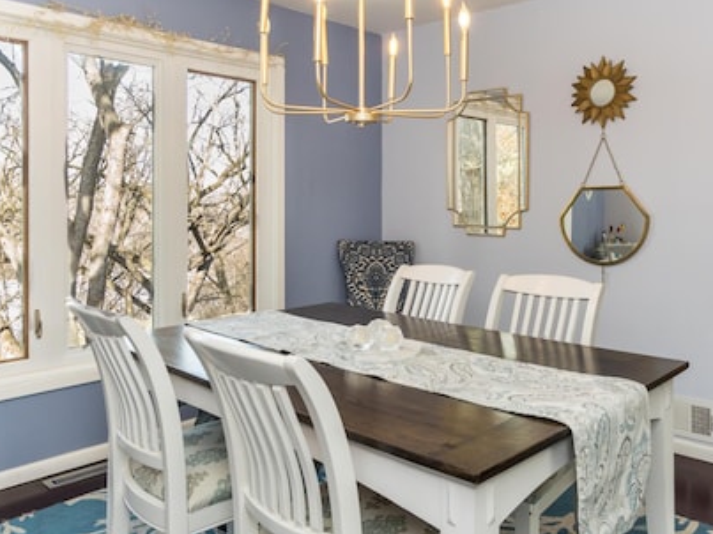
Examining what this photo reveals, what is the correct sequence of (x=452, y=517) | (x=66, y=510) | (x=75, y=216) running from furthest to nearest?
(x=75, y=216)
(x=66, y=510)
(x=452, y=517)

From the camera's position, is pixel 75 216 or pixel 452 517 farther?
pixel 75 216

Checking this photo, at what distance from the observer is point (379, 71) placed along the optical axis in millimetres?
4520

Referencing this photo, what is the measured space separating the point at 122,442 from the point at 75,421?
4.61 feet

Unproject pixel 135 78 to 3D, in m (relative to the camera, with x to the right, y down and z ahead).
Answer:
(-1.08, -0.93, 3.48)

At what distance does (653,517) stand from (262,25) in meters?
1.79

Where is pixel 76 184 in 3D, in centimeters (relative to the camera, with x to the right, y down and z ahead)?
(-130, -38, 332)

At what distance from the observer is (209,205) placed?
3776mm

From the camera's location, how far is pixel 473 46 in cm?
402

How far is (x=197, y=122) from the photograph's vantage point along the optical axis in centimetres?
371

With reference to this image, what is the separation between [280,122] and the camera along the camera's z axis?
400cm

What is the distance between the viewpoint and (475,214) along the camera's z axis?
4.09 meters

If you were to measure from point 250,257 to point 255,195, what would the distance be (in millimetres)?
356

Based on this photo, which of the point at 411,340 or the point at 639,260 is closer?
the point at 411,340

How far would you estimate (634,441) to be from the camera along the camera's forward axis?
1.65 metres

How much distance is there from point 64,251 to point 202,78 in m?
1.17

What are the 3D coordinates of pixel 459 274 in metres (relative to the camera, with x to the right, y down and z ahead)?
(0.44, 0.03, 2.82)

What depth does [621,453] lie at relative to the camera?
1.61 m

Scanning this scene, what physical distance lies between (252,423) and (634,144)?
8.71 ft

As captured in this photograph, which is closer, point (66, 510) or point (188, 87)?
point (66, 510)

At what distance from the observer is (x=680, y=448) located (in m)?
3.24

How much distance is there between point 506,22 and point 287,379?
320 cm

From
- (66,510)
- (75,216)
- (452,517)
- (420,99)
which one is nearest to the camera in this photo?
(452,517)
